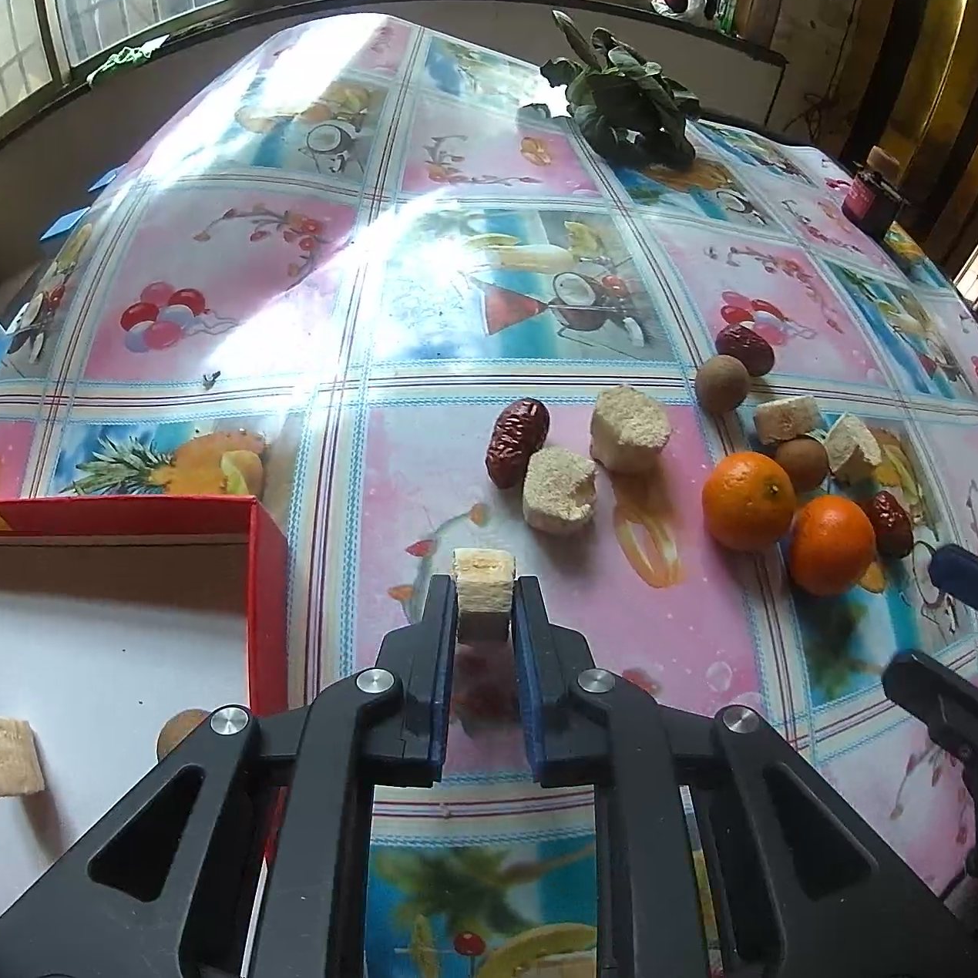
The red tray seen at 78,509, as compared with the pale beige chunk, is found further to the left in the image.
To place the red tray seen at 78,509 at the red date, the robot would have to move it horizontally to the right in the image.
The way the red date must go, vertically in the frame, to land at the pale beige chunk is down.
